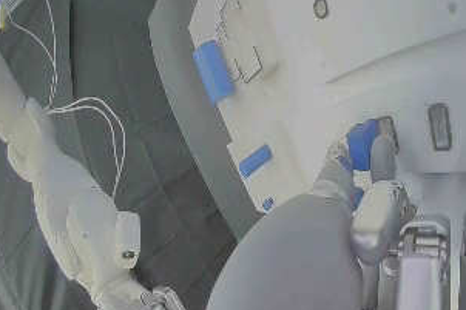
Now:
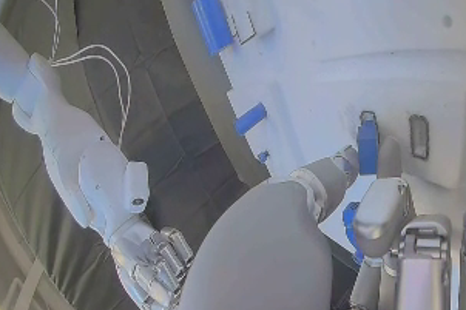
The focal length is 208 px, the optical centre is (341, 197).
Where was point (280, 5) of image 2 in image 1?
[285, 37]
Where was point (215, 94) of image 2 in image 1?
[213, 155]
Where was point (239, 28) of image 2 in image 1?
[244, 67]
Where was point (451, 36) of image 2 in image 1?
[456, 20]
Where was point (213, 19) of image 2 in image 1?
[215, 65]
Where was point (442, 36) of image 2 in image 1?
[448, 22]
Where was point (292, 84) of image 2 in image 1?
[299, 116]
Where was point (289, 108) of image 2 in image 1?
[295, 145]
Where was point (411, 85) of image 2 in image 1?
[425, 78]
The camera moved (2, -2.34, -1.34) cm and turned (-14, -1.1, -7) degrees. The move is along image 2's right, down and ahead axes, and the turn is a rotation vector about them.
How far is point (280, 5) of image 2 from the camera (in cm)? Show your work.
Match in image 1: (285, 37)
Lens distortion: too large to triangulate
Estimated depth ≈ 13.4 cm
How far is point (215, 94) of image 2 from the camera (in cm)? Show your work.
Match in image 1: (213, 155)
Lens distortion: too large to triangulate
Estimated depth ≈ 39.2 cm
